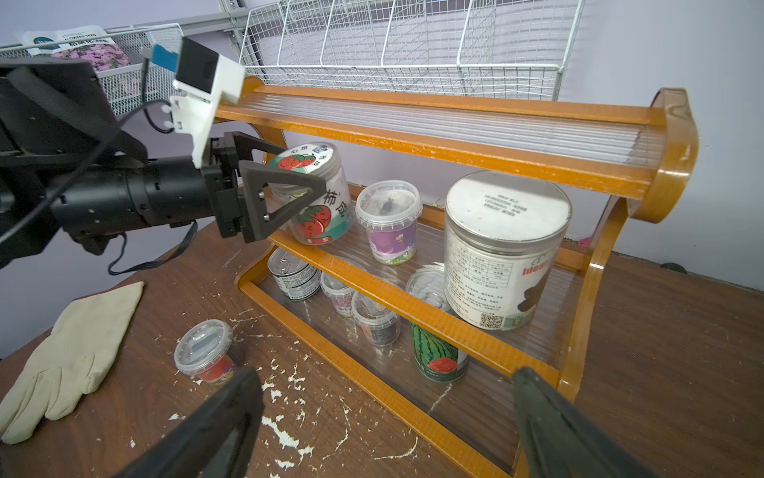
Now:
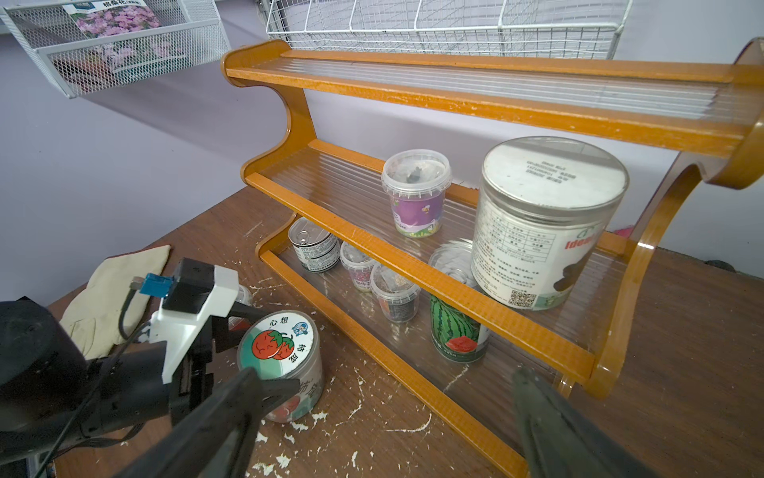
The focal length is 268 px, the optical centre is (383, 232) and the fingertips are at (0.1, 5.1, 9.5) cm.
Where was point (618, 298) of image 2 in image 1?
[576, 316]
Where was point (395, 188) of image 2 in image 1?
[368, 221]
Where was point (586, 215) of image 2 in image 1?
[537, 245]
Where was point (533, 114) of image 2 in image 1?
[483, 159]
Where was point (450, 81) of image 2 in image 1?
[414, 121]
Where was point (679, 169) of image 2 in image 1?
[615, 198]
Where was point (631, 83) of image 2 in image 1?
[570, 123]
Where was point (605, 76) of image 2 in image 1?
[548, 117]
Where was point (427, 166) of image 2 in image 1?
[399, 197]
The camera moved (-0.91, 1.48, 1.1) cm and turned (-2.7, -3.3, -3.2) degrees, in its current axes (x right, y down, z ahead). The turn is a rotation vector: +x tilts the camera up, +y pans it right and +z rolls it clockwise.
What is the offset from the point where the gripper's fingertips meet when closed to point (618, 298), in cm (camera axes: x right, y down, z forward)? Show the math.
Same point in image 1: (576, 316)
Lens distortion: small
With the camera's turn undone = (576, 316) rotated by (2.7, 3.3, 3.2) degrees = (592, 317)
Shift in x = 592 − 618 = -26 px
Pixels from centre = 592 − 383 = 209 px
Depth = (focal length × move right − pixels from centre × move ahead) / shift = (268 × (-0.91) − 209 × 1.1) / (-26) = (-243.88 − 229.9) / (-26) = -473.78 / (-26) = 18.2 cm
Right of the camera ≈ 16.0 cm
Down from the camera ≈ 4.2 cm
From the fingertips = (right, down, depth) − fingertips = (16.0, 4.2, 18.2) − (0.1, 5.1, 9.5) = (15.9, -0.9, 8.7) cm
Between the fingers? no
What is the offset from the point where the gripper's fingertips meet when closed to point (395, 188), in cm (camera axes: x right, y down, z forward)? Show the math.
Same point in image 1: (368, 221)
Lens distortion: small, but non-square pixels can throw off triangulation
Depth by eye ≈ 25.0 cm
Right of the camera ≈ 1.1 cm
Down from the camera ≈ -3.8 cm
From the fingertips = (right, down, depth) − fingertips = (1.1, -3.8, 25.0) − (0.1, 5.1, 9.5) = (1.0, -8.9, 15.5) cm
Between the fingers? no
